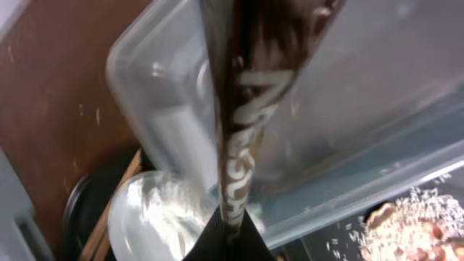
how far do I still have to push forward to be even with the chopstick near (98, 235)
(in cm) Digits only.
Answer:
17.8
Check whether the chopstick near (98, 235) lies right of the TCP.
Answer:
no
